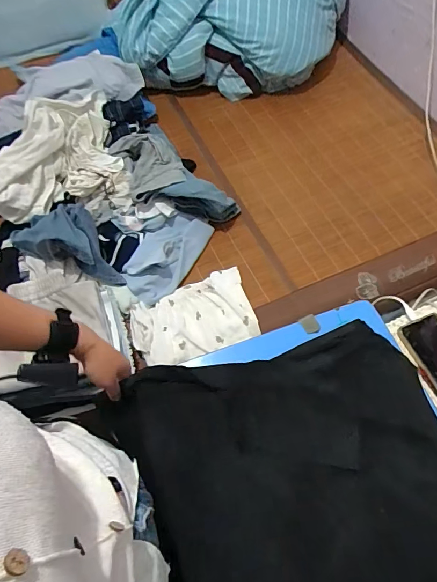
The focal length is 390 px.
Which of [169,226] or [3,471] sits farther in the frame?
[169,226]

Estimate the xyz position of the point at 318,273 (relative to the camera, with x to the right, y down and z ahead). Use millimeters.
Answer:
(270, -47, 1067)

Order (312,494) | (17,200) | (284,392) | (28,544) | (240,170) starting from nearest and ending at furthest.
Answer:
(28,544)
(312,494)
(284,392)
(17,200)
(240,170)

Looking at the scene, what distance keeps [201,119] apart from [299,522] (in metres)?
1.258

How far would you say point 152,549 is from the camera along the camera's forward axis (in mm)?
371

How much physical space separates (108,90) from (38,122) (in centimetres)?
29.2

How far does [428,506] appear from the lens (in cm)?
50.1

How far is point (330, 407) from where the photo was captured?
22.10 inches

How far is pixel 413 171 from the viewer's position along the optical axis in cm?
122.1

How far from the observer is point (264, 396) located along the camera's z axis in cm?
56.9

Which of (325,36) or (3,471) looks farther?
(325,36)

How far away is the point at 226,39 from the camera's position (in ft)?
4.113

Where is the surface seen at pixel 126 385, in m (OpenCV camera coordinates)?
(-0.136, 0.140, 0.573)

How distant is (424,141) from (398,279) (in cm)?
54.8

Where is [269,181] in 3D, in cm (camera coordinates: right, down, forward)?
(15.6, -33.8, 122.0)

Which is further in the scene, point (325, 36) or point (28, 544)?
point (325, 36)

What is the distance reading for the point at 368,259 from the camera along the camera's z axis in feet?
3.544

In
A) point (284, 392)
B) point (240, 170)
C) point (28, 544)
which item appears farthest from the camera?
point (240, 170)

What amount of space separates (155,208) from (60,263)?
291mm

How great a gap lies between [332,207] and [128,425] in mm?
888

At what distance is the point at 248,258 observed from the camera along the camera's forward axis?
1.099m

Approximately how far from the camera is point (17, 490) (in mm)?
210

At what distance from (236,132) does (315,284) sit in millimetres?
655
